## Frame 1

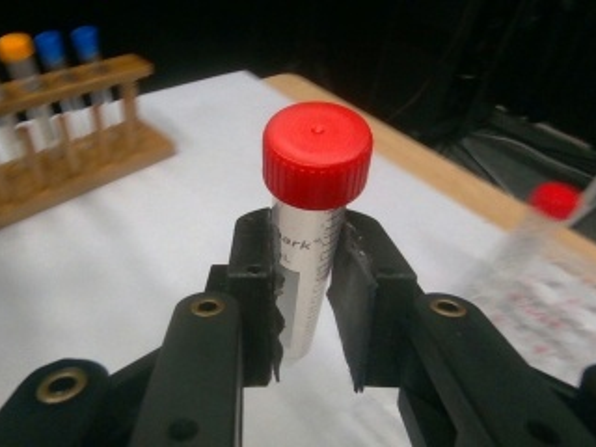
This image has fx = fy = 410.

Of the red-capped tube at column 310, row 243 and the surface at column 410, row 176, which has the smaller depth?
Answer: the red-capped tube at column 310, row 243
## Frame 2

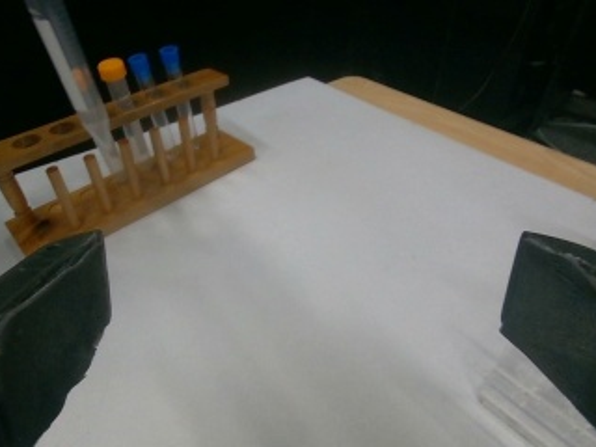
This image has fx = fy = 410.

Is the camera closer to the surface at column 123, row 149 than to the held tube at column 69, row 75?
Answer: no
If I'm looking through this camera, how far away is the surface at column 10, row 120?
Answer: 91.1 cm
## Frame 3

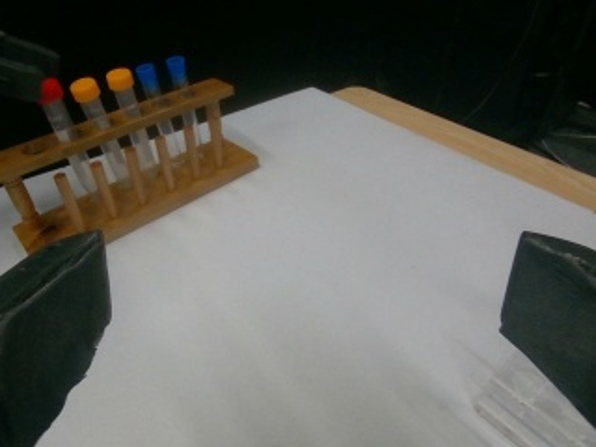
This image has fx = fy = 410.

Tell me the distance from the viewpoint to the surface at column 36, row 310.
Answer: 6.0 cm
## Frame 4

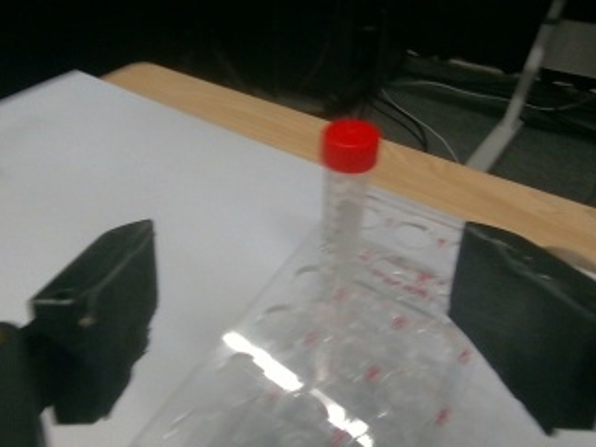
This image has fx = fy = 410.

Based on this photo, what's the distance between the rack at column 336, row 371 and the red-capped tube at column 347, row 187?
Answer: 6.5 cm
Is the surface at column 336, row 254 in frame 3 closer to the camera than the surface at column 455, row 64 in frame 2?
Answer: yes
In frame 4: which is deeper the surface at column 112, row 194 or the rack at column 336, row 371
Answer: the surface at column 112, row 194
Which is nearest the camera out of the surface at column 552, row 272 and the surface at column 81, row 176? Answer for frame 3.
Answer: the surface at column 552, row 272
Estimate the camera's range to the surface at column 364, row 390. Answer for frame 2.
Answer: 24.5 cm
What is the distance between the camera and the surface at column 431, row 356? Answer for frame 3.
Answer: 27.1 cm
